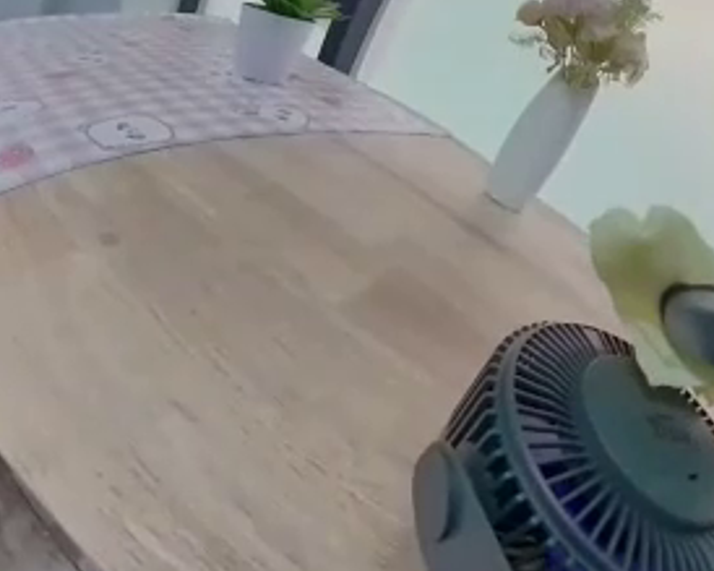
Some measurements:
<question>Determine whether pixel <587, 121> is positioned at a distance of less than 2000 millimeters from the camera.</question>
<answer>yes</answer>
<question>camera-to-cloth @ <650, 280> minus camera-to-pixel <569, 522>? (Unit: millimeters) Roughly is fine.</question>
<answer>by 43 millimeters</answer>
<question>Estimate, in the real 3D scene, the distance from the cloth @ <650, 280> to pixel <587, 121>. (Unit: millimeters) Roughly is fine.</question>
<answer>That's roughly 972 millimeters.</answer>
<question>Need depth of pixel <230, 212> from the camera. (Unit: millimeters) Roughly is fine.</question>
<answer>Its depth is about 318 millimeters.</answer>
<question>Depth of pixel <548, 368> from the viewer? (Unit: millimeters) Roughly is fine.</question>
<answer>That's 124 millimeters.</answer>
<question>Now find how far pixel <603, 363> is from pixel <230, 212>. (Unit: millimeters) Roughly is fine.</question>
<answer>I get 277 millimeters.</answer>
